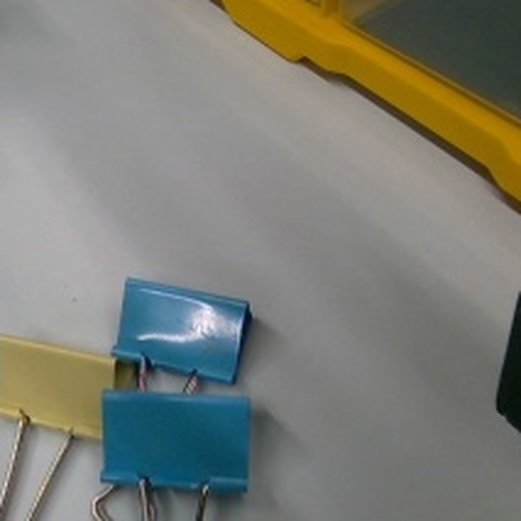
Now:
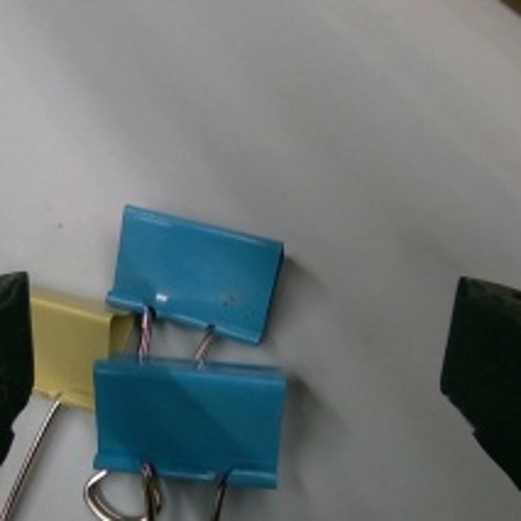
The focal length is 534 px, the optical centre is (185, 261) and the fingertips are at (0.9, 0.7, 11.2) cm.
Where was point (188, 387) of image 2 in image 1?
[175, 409]
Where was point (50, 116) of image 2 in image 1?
[67, 217]
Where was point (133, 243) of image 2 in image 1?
[132, 306]
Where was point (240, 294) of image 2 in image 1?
[216, 343]
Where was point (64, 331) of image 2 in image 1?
[77, 374]
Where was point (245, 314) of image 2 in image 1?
[221, 359]
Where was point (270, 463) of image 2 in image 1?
[242, 472]
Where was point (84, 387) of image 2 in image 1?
[94, 422]
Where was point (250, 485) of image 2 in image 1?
[226, 491]
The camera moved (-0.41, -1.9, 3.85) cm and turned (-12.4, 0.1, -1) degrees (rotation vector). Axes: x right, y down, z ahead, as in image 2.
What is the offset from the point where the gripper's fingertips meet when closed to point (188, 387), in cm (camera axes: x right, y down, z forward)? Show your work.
In image 1: (175, 409)
Lens distortion: small
Corrected for the turn = (175, 409) rotated by (12.4, -0.1, 1) degrees = (173, 290)
Parallax in y = 290 - 387 = -97 px
Pixels from centre = 290 - 261 = 29 px
Depth = (focal length * move down - pixels from centre * move ahead) / parallax = (534 * (-1.9) - 29 * 3.85) / (-97) = (-1014.6 - 111.65) / (-97) = -1126.25 / (-97) = 11.6 cm
Right of the camera = (x - centre x) * depth / focal length = (188 - 185) * 11.6 / 534 = 0.1 cm
Down from the camera = (y - centre y) * depth / focal length = (387 - 261) * 11.6 / 534 = 2.7 cm
From the fingertips = (right, down, depth) - fingertips = (0.1, 2.7, 11.6) - (0.9, 0.7, 11.2) = (-0.8, 2.0, 0.4) cm
Between the fingers? no
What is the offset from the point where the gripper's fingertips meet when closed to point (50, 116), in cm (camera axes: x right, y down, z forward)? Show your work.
In image 1: (67, 217)
Lens distortion: small
Corrected for the turn = (67, 217) rotated by (12.4, -0.1, 1) degrees = (63, 94)
Parallax in y = 94 - 116 = -22 px
Pixels from centre = 94 - 261 = -167 px
Depth = (focal length * move down - pixels from centre * move ahead) / parallax = (534 * (-1.9) - (-167) * 3.85) / (-22) = (-1014.6 - (-642.95)) / (-22) = -371.65 / (-22) = 16.9 cm
Right of the camera = (x - centre x) * depth / focal length = (50 - 185) * 16.9 / 534 = -4.3 cm
Down from the camera = (y - centre y) * depth / focal length = (116 - 261) * 16.9 / 534 = -4.6 cm
From the fingertips = (right, down, depth) - fingertips = (-4.3, -4.6, 16.9) - (0.9, 0.7, 11.2) = (-5.2, -5.3, 5.7) cm
Between the fingers? no
